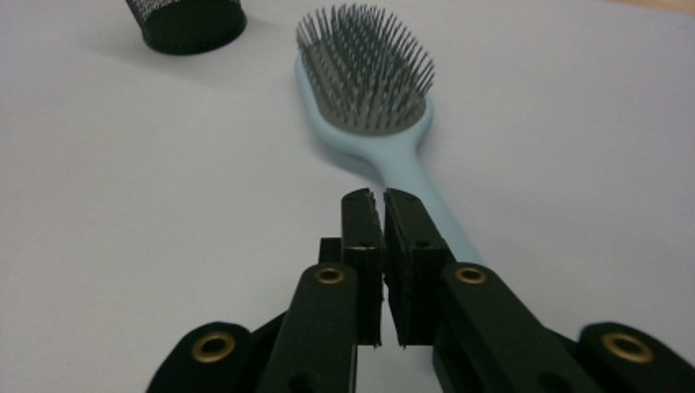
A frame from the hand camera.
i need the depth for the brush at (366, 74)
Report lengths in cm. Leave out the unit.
19.7
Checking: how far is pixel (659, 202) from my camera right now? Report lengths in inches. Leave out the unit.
7.1
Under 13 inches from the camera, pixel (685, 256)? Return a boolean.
True
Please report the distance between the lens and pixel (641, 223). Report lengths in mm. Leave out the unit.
173
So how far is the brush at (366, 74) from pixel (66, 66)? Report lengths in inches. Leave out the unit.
9.2
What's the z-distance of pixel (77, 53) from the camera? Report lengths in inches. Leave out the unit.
10.8
